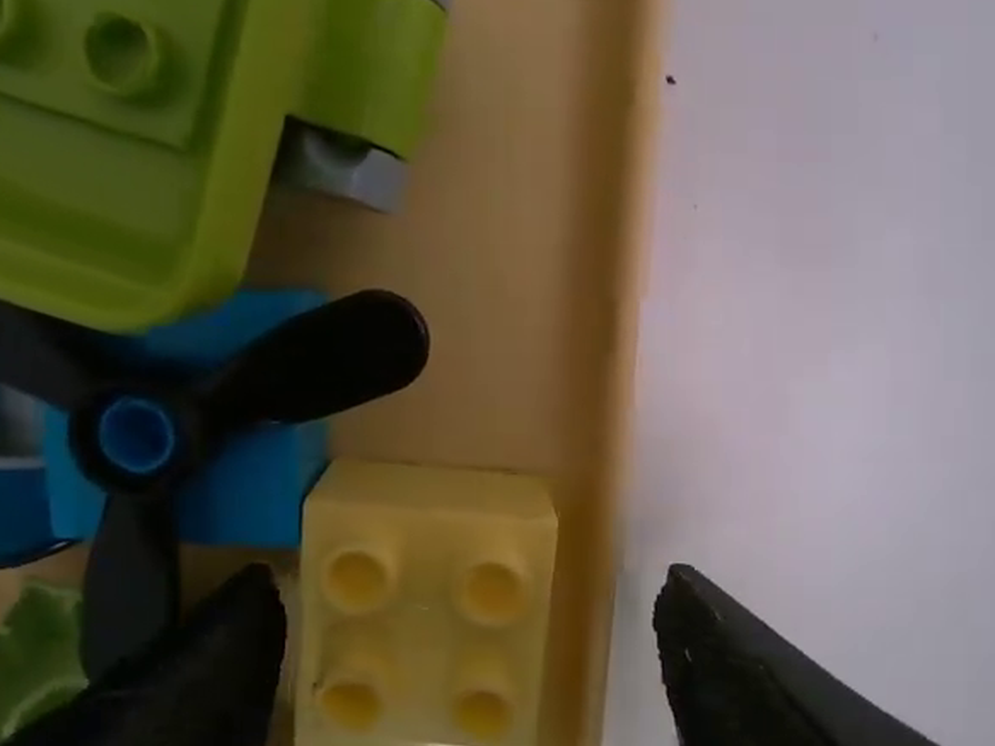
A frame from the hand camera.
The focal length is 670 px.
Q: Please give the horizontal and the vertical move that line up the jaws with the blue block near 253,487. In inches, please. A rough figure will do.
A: Left: 1 inch, up: 1 inch
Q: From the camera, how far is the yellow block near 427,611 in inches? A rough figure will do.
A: 3 inches
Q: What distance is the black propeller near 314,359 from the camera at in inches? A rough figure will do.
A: 3 inches
